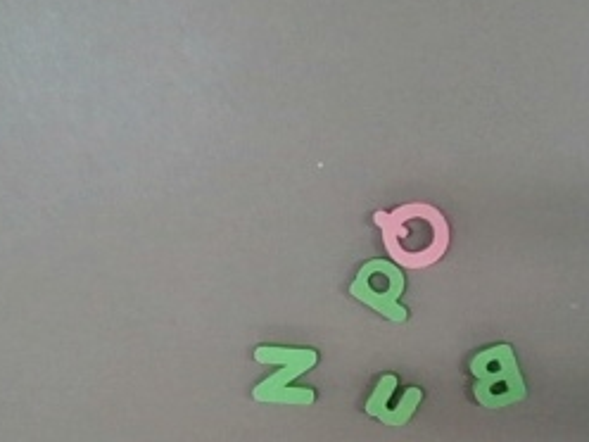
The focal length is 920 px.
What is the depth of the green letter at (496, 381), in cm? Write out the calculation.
Real span ≈ 3.1 cm
Edges: (485, 348), (504, 405)
Apparent span = √((504 - 485)² + (405 - 348)²) = 60 px
Distance from the camera = focal length × real span / apparent span = 920 × 3.1 / 60 = 47.5 cm
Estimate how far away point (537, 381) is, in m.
0.481
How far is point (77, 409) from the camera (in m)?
0.489
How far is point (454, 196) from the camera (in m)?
0.461
